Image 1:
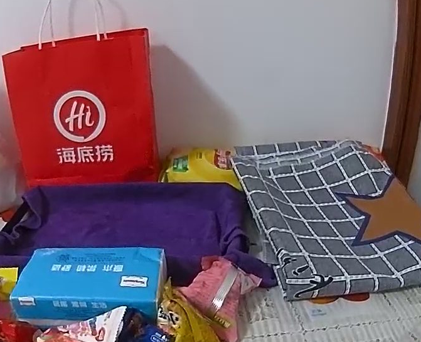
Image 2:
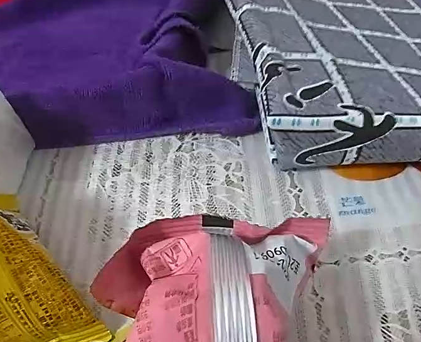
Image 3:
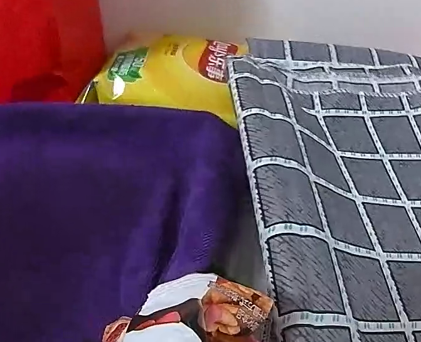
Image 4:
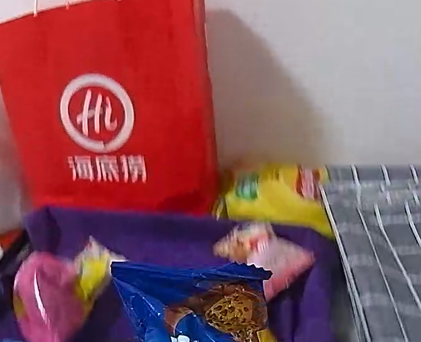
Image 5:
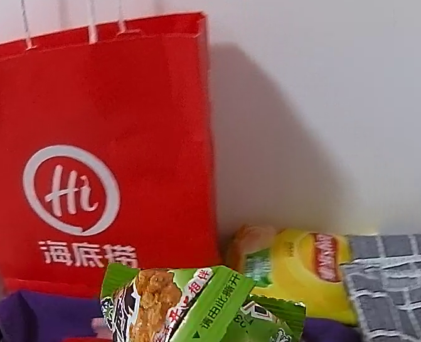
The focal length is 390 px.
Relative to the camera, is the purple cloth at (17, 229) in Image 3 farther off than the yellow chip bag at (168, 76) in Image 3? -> No.
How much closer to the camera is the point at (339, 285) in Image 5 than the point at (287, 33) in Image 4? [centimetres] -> 8.4 centimetres.
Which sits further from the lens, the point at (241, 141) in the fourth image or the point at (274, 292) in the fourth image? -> The point at (241, 141) in the fourth image.
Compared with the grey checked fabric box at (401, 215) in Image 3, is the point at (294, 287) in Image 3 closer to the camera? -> Yes.
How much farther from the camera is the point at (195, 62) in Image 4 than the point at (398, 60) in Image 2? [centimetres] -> 15.3 centimetres.
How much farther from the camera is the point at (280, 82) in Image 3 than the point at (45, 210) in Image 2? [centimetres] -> 10.0 centimetres.
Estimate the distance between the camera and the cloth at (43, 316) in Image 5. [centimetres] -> 34.8 centimetres.
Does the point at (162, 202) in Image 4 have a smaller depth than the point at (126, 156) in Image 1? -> Yes.
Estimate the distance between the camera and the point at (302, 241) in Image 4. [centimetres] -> 38.4 centimetres.
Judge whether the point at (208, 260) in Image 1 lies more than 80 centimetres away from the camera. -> No.
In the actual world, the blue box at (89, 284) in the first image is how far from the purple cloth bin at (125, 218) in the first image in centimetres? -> 22.6 centimetres.
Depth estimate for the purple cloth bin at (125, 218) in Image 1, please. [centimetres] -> 57.7 centimetres.
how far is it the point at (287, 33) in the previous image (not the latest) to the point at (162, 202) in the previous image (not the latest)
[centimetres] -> 24.8 centimetres.
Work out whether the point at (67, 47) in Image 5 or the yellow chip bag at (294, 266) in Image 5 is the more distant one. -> The yellow chip bag at (294, 266) in Image 5.
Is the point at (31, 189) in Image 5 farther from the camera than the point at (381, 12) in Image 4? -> No.
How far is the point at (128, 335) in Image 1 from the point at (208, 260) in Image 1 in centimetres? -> 12.1 centimetres.
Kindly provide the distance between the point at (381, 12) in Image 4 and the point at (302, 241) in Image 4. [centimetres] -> 29.1 centimetres.
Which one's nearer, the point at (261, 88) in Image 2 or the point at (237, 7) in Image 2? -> The point at (261, 88) in Image 2.
